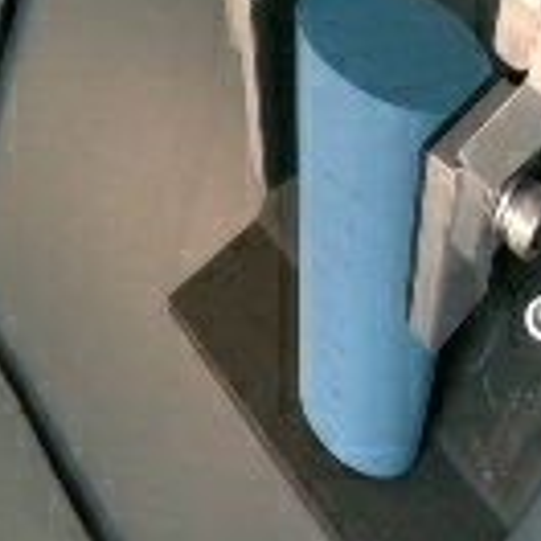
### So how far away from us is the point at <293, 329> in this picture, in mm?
Roughly 216 mm.

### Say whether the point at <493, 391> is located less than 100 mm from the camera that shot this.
Nope.

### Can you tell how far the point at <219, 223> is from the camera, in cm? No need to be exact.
Roughly 26 cm.

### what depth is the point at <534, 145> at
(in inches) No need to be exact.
Roughly 4 in.

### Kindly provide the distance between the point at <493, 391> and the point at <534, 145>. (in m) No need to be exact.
Roughly 0.10 m.

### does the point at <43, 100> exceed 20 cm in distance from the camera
Yep.

